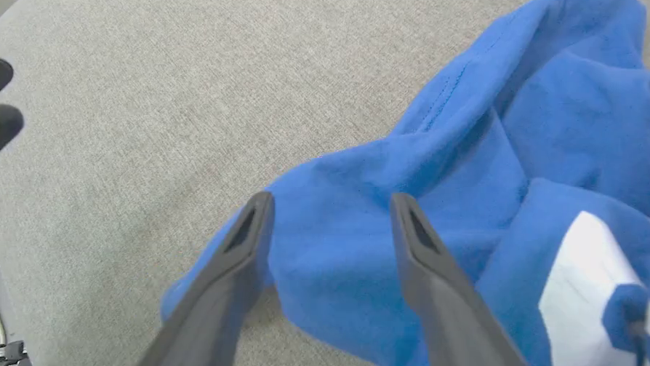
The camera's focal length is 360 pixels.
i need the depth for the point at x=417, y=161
Roughly 6.2 in.
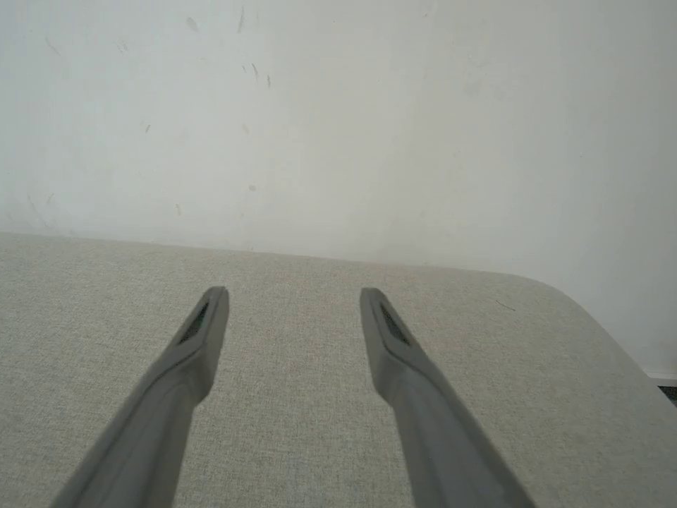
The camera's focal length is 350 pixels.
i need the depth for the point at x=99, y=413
Roughly 8.5 in.
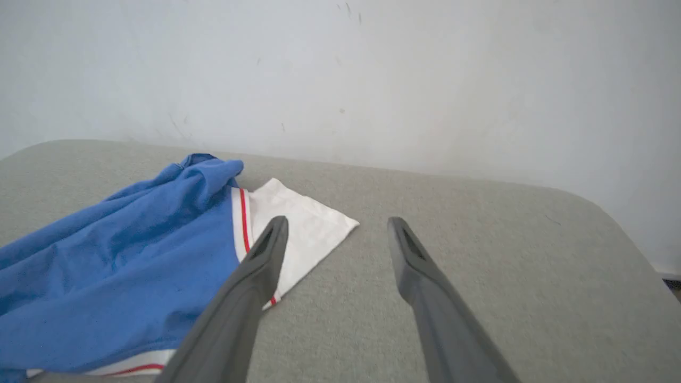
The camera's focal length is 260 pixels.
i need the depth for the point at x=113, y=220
Roughly 10.5 in.
